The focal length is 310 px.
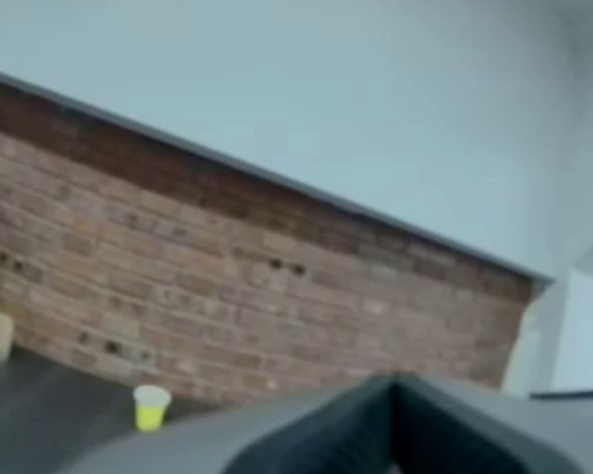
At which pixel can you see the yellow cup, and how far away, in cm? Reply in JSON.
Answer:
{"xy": [152, 409], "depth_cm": 61.7}

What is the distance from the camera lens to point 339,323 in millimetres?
926

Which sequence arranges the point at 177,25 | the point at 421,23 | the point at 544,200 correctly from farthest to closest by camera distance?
the point at 544,200, the point at 421,23, the point at 177,25

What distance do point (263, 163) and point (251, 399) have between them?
2.125 feet

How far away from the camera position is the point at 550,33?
1.123m

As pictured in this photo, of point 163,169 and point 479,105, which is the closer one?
point 163,169

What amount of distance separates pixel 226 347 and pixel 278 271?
0.253 meters

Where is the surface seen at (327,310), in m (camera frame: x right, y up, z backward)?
(0.087, -0.222, -0.921)

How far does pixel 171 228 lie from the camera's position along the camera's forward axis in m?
0.854

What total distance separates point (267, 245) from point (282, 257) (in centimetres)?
5.4

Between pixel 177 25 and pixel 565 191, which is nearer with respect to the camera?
pixel 177 25

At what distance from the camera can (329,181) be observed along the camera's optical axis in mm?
810

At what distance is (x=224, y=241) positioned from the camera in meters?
0.879

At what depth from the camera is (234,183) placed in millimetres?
892

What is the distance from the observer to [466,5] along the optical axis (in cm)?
98.1

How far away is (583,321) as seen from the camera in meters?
0.939

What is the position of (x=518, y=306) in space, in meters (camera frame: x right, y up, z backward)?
(0.923, -0.319, -1.081)

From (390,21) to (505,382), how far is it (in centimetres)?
150.6
